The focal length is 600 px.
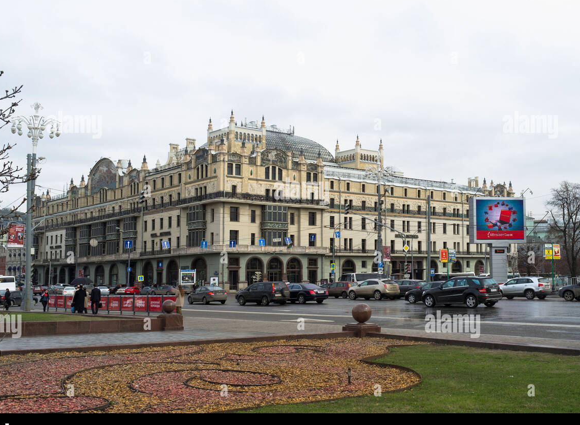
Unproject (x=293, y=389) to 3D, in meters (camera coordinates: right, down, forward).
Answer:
(0.05, 2.71, 9.13)

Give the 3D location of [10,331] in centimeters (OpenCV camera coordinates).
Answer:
(-843, 358, 1819)

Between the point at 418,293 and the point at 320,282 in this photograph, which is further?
the point at 320,282

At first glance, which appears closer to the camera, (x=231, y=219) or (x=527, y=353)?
(x=527, y=353)

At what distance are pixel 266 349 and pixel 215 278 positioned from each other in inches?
2058

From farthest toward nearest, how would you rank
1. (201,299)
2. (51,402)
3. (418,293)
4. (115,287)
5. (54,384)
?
(115,287)
(201,299)
(418,293)
(54,384)
(51,402)

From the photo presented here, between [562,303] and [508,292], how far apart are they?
8.52 meters

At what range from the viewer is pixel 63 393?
8912mm

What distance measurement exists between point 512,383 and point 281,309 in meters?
27.0

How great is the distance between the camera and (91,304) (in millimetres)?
30032

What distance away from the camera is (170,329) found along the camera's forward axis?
67.0 feet

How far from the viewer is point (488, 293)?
3009cm

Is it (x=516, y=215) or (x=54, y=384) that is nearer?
(x=54, y=384)

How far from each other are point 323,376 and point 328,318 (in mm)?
15799

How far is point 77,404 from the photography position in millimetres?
8027

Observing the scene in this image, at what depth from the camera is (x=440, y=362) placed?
38.5 ft

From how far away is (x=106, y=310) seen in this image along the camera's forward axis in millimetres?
35185

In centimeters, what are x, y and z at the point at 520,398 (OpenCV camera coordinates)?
(314, 253, 807)

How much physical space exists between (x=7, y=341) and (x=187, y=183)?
2530 inches

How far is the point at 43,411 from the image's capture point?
7.60 meters

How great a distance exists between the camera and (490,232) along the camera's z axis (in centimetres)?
5611

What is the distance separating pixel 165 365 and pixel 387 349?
5.37 metres
